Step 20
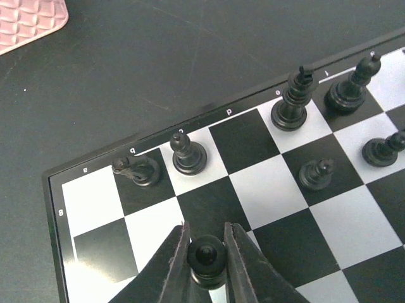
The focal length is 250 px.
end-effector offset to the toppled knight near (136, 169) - 3.6 cm left, then 0.9 cm up, then 3.7 cm forward
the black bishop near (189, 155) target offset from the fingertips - 0.9 cm left, then 1.6 cm up, then 3.9 cm forward
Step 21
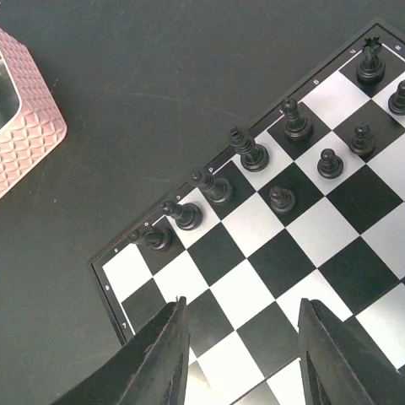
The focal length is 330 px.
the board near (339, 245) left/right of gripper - right
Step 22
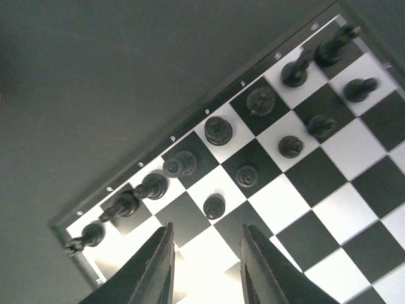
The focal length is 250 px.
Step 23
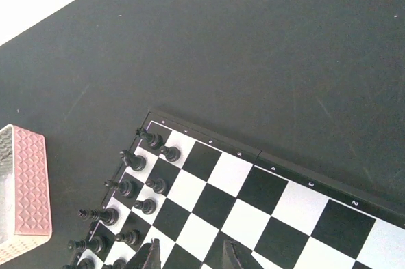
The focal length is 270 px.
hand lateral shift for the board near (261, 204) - 6.0 cm right
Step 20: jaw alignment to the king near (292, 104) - 4.1 cm right, then 4.1 cm up
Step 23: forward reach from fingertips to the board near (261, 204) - 11.3 cm
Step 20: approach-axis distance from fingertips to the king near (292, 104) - 4.6 cm
